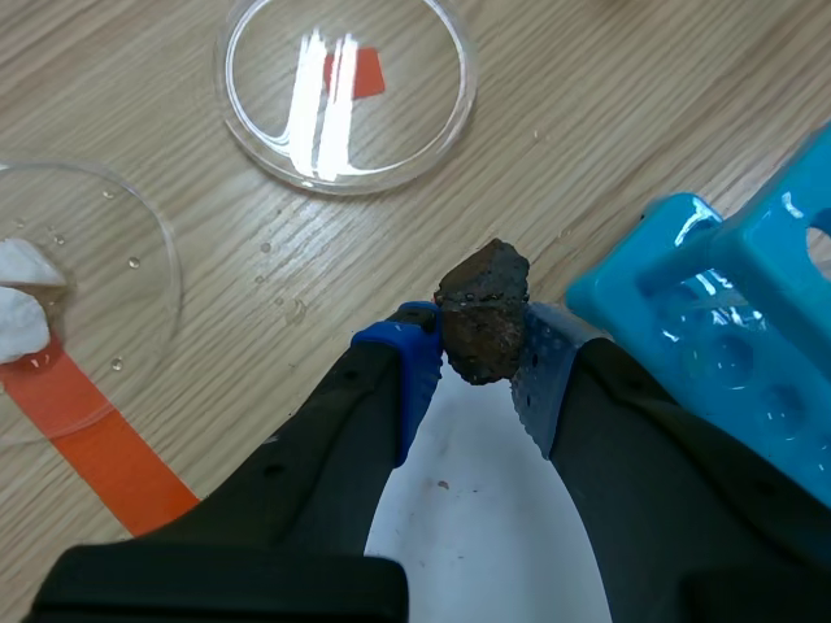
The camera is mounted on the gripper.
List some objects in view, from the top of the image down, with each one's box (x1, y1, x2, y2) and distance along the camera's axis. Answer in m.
- clear petri dish: [216, 0, 478, 195], 0.180 m
- clear petri dish: [0, 161, 182, 446], 0.161 m
- white cotton ball: [0, 239, 66, 287], 0.151 m
- white cotton ball: [0, 287, 51, 363], 0.148 m
- orange tape strip: [0, 340, 199, 536], 0.152 m

